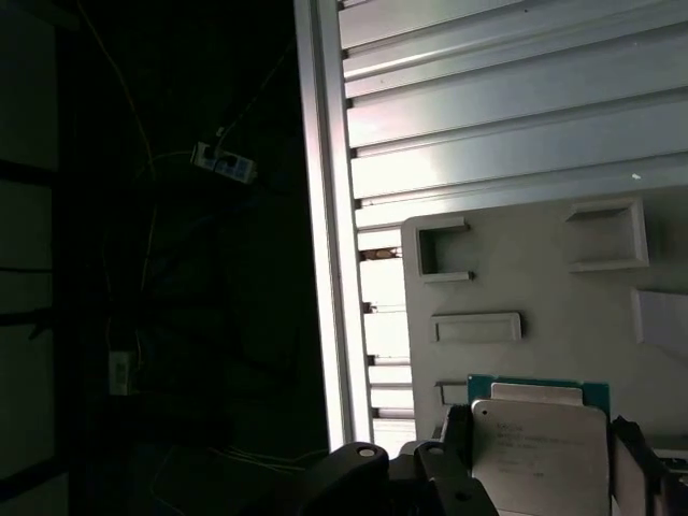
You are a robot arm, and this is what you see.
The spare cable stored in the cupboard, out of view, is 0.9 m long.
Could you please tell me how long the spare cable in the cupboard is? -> It is 0.9 m long.
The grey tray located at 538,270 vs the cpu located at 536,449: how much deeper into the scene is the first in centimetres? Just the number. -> 12.3
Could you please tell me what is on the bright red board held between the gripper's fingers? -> The board is green, not red.
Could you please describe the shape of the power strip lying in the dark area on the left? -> It is a small, elongated rectangular block.
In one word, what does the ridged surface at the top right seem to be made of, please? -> Metal
